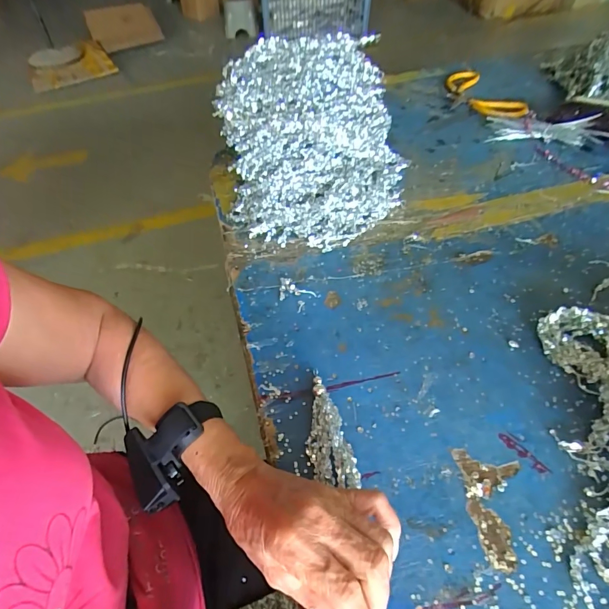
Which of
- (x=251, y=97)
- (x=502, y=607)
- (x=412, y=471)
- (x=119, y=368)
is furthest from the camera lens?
(x=251, y=97)

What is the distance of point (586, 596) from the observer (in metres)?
0.26

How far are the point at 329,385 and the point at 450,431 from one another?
0.11 metres

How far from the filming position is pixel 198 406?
322 millimetres

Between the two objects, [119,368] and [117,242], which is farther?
[117,242]

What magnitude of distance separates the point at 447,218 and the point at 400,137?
193mm

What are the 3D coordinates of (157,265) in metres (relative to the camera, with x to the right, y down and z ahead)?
(-0.588, -0.153, 1.519)

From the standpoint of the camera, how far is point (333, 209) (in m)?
0.48

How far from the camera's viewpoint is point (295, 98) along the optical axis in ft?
1.53

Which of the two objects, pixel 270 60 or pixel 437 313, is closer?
pixel 437 313

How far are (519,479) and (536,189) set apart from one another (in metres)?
0.41

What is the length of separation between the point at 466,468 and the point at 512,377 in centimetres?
10.5

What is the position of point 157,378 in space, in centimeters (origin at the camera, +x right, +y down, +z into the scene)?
(-13.2, 6.7, 33.5)

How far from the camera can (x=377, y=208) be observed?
0.52m

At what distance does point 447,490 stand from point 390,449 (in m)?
0.05

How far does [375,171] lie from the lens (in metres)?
0.51

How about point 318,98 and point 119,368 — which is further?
point 318,98

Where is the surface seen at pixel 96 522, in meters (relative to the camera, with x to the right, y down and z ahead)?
(-0.144, 0.151, 0.251)

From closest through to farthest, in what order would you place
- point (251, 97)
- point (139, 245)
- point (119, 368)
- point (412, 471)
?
point (412, 471), point (119, 368), point (251, 97), point (139, 245)

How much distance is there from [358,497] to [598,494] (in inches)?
7.46

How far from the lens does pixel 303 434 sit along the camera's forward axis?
32.9cm

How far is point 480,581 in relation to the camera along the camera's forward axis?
10.32 inches

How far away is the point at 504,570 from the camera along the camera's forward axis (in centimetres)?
26.7
